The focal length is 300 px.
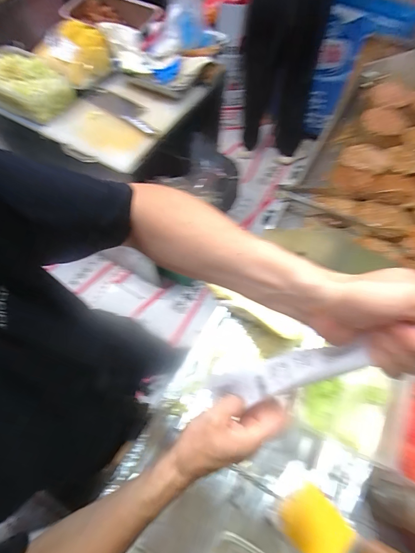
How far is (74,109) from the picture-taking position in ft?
2.891

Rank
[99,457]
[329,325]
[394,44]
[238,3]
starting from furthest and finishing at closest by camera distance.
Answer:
[238,3]
[394,44]
[99,457]
[329,325]

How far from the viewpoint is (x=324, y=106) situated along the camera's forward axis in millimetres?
1701

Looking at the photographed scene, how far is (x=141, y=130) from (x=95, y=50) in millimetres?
307

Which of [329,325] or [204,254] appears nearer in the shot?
[329,325]

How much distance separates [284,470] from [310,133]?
1.897 meters

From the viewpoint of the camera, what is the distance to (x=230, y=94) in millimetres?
1713

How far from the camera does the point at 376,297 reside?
22.1cm

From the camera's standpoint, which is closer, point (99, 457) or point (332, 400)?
point (99, 457)

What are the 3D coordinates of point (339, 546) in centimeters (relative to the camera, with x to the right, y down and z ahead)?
(20.1, 41.3, 45.7)

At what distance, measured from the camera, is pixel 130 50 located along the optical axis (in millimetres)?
911

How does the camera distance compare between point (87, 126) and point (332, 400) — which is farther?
point (87, 126)

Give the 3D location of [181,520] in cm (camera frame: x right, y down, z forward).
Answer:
(-4.6, 42.8, 52.5)

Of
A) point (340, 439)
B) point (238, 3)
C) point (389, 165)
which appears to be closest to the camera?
point (340, 439)

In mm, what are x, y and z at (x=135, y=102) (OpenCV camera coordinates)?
(-222, -537, 924)

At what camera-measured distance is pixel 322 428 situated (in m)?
0.588

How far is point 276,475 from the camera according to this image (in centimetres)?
55.7

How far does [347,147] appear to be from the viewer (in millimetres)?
749

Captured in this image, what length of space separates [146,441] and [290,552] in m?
0.306

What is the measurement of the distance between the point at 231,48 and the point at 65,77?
0.954m

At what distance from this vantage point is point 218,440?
0.957 feet

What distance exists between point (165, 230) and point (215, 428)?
0.206 meters

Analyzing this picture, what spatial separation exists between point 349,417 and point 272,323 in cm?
23.8
